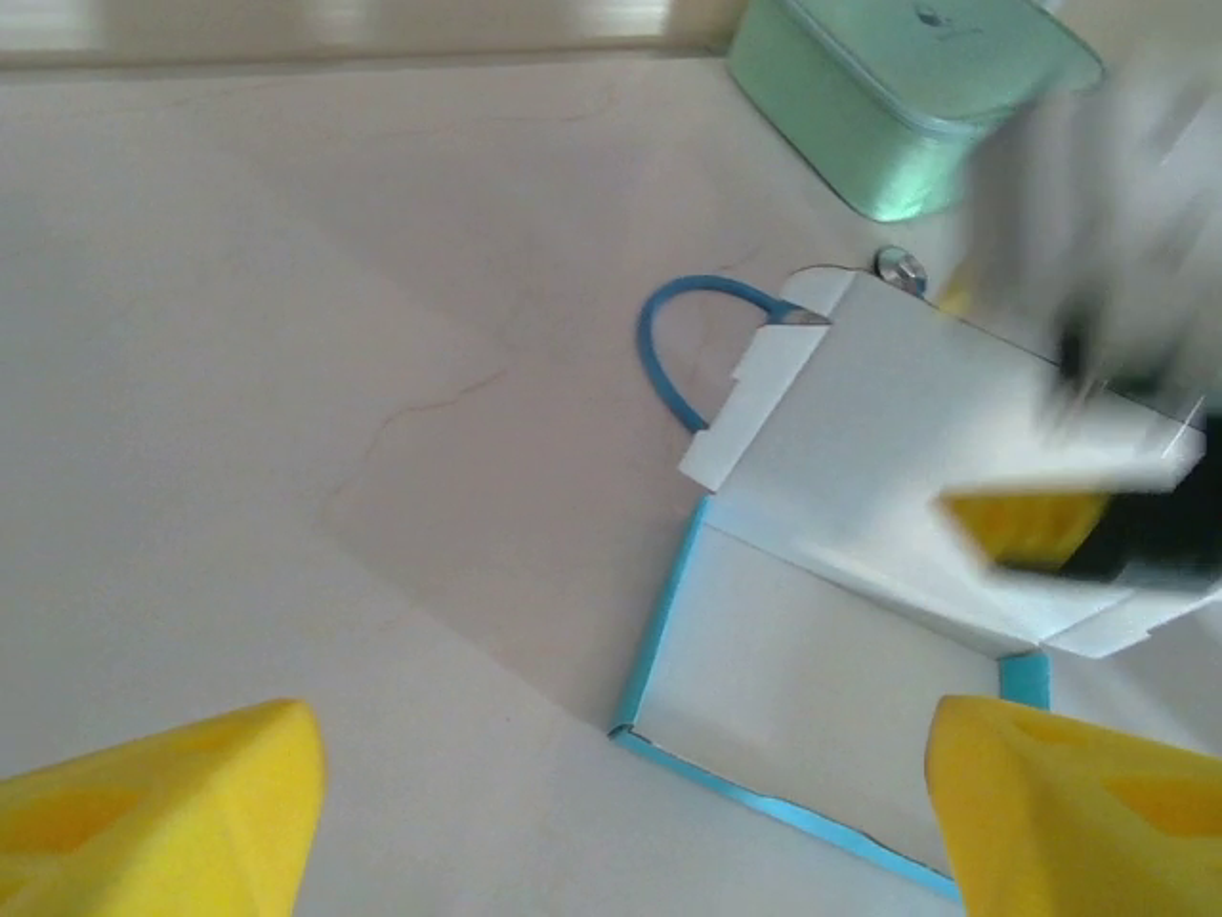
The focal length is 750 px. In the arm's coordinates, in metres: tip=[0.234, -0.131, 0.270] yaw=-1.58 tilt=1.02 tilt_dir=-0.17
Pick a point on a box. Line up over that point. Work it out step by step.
Box: at (825, 610)
Where the gripper would land: (472, 864)
Gap right in the image ≈ 0.178 m
Gap up in the image ≈ 0.123 m
Image right, in the arm's axes = (cos(yaw), sin(yaw)) = (cos(-1.58), sin(-1.58)) = (-0.009, -1.000)
Image up, in the arm's axes = (-sin(yaw), cos(yaw)) = (1.000, -0.009)
Move = gap right × image right + gap up × image up = 0.178 × (-0.009, -1.000) + 0.123 × (1.000, -0.009) = (0.121, -0.179) m
Goal = tip + move = (0.234, -0.131) + (0.121, -0.179) = (0.355, -0.310) m
Length of the move = √(0.121² + (-0.179)²) = 0.216 m
Lined up already (within 0.02 m)? 0.216 ≥ 0.02, so no
